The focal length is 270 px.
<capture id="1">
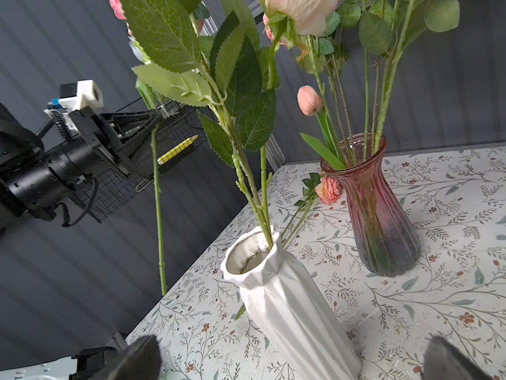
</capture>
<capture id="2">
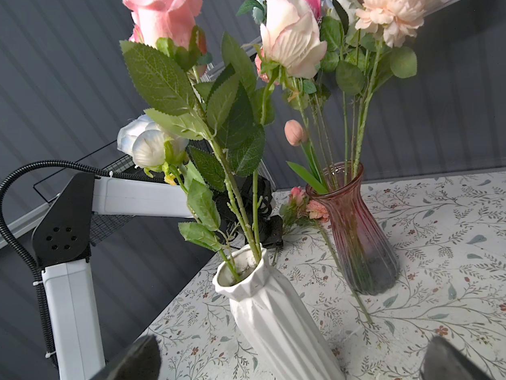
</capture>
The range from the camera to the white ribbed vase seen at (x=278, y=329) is twelve inches.
